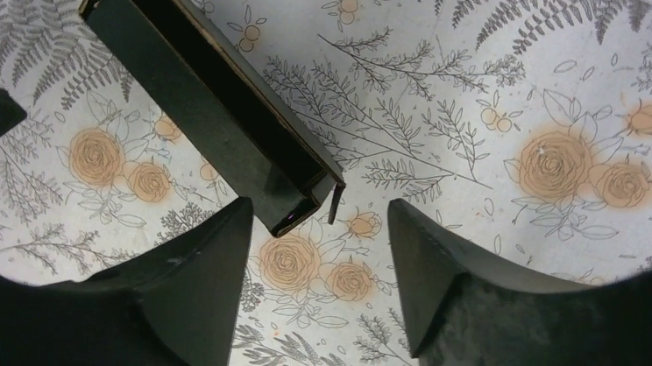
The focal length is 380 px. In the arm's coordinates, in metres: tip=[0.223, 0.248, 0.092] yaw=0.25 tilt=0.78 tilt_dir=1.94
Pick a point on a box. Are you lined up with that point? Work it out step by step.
Box: at (201, 80)
Where the gripper would land if lowered vertically: (322, 202)
Error right in the picture ≈ -0.049 m
Error up in the picture ≈ 0.051 m
Picture right, in the arm's axes = (cos(yaw), sin(yaw)) = (cos(0.25), sin(0.25)) = (0.969, 0.247)
Picture up, in the arm's axes = (-sin(yaw), cos(yaw)) = (-0.247, 0.969)
Move = error right × picture right + error up × picture up = -0.049 × (0.969, 0.247) + 0.051 × (-0.247, 0.969) = (-0.060, 0.037) m
Target = tip + move = (0.223, 0.248) + (-0.060, 0.037) = (0.163, 0.285) m
Distance to move = √((-0.060)² + 0.037²) = 0.070 m
Lined up (within 0.02 m)? 0.070 ≥ 0.02, so no
